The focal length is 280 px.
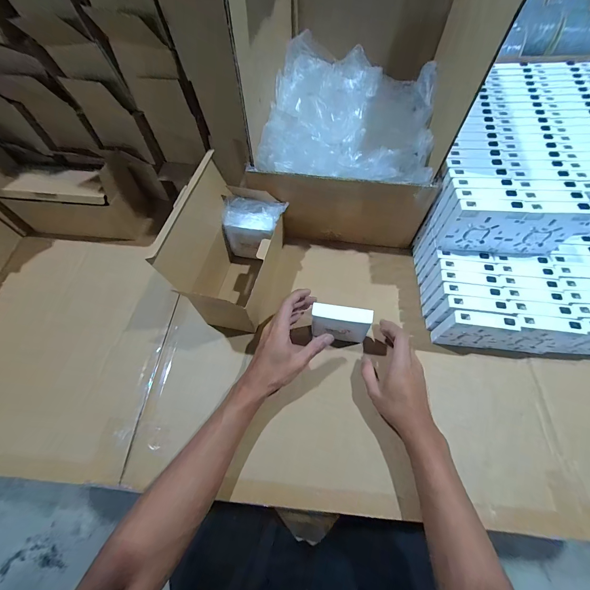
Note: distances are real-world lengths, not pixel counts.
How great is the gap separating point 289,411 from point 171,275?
0.26 m

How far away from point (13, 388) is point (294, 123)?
2.131 ft

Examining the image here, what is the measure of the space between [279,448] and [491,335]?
349 millimetres

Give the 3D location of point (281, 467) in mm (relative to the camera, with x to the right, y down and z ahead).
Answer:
(-18, 241, 390)

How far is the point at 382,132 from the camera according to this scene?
0.47 m

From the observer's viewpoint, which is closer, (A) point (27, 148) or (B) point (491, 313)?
(B) point (491, 313)

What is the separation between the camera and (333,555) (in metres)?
0.42

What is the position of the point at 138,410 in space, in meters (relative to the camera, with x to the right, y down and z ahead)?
(-0.233, 0.173, 0.418)

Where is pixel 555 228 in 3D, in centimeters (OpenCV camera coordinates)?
(36.3, -9.3, 39.2)

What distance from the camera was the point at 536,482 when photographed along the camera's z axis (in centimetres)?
36.7

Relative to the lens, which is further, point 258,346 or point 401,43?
point 401,43

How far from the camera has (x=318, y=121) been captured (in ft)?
1.46

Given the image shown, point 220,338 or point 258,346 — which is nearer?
point 258,346

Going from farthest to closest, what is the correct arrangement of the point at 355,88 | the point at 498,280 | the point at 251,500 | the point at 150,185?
1. the point at 150,185
2. the point at 355,88
3. the point at 498,280
4. the point at 251,500

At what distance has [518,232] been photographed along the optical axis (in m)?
0.41

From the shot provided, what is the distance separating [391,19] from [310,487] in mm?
763

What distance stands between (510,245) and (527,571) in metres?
1.04

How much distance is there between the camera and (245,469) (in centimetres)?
38.2

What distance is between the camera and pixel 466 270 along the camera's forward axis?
0.43m

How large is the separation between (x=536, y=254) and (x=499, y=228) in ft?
0.32

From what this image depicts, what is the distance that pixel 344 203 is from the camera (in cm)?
51.4

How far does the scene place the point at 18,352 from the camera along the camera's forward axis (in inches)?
18.79

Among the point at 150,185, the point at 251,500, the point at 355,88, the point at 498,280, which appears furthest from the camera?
the point at 150,185
